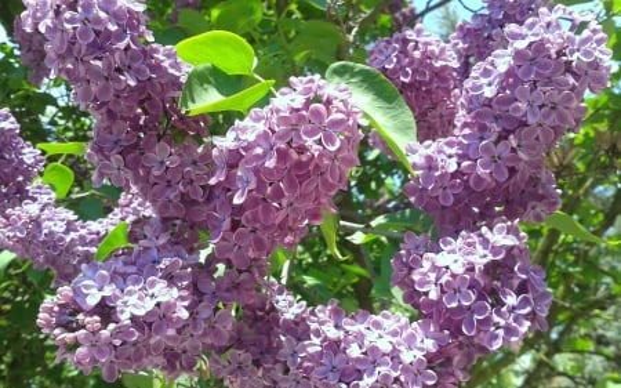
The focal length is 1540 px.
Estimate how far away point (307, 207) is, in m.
0.803
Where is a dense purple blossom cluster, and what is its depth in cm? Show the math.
Location: (140, 309)
Edges: (42, 327), (229, 293)
Size in pixels = √((229 − 42)² + (327 − 293)²) = 190 px
Real size ≈ 10.0 cm
Depth = focal length × real size ÷ size in pixels = 1540 × 10.0 ÷ 190 = 81.1 cm
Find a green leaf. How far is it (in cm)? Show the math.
Location: (378, 105)
Edges: (344, 62), (413, 173)
Size in pixels = √((413 − 344)² + (173 − 62)²) = 131 px
Real size ≈ 7.2 cm
Depth = focal length × real size ÷ size in pixels = 1540 × 7.2 ÷ 131 = 84.6 cm
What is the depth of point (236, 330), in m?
0.854
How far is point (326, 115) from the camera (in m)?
0.785
